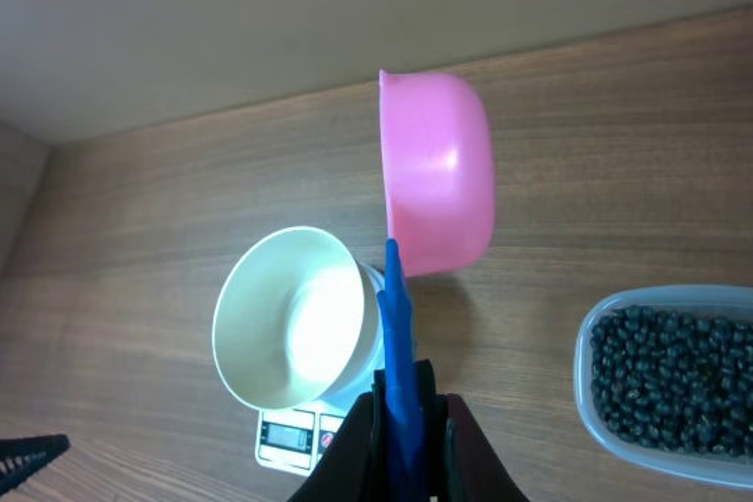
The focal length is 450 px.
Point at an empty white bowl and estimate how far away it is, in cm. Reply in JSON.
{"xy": [294, 335], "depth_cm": 47.4}
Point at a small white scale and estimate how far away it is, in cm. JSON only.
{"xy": [286, 435], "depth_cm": 46.1}
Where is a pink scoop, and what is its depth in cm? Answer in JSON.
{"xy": [439, 173], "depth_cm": 11.7}
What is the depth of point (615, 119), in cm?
44.2
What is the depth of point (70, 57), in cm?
62.7
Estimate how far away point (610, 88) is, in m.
0.45
